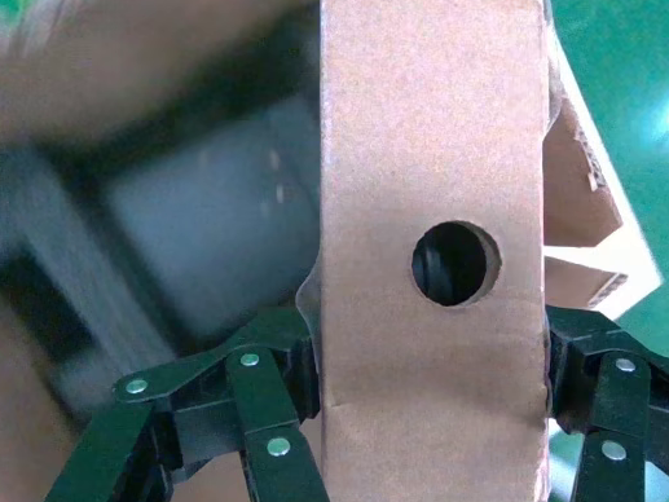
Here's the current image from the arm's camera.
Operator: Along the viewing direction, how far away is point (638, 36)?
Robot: 22.2 in
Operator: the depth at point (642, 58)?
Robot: 22.3 in
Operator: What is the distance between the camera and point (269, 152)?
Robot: 22.2 in
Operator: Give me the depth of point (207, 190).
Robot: 22.0 in
